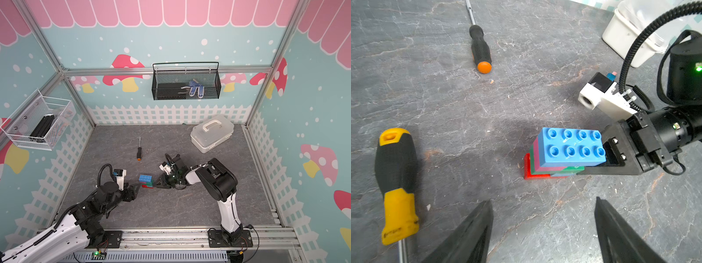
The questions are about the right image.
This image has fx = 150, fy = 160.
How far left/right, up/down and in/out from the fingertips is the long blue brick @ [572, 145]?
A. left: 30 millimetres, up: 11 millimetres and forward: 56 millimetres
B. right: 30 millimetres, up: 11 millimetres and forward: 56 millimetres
B
